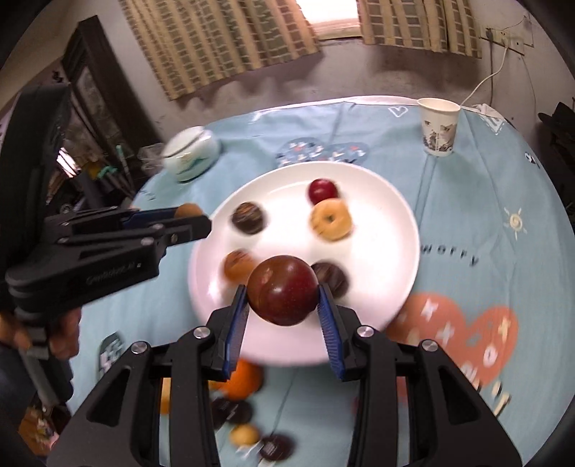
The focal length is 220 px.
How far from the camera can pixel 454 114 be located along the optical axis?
8.13 inches

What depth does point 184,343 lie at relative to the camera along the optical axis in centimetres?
6.8

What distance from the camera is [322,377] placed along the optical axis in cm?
16.6

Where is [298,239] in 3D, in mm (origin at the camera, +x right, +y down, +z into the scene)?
(16, 5, 260)

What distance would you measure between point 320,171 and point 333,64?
776mm

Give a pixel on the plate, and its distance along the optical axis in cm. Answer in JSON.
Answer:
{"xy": [377, 201], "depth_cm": 24.0}

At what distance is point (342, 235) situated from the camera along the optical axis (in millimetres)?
231

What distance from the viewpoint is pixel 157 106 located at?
1.13m

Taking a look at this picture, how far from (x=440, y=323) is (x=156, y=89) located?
164.3 cm

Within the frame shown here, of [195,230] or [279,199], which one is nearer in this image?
[195,230]

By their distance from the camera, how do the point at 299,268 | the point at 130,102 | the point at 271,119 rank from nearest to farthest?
1. the point at 299,268
2. the point at 271,119
3. the point at 130,102

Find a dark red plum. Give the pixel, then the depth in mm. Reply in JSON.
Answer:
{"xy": [283, 290], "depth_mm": 100}

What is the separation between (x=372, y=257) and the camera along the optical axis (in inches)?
8.46

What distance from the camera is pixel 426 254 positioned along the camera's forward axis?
0.654 ft

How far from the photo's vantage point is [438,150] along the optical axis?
0.26m

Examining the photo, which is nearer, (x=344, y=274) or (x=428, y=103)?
(x=344, y=274)

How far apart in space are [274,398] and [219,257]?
180 mm

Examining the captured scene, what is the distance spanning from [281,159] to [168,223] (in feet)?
0.93

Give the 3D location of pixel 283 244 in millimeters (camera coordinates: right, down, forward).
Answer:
(-2, 12, 262)
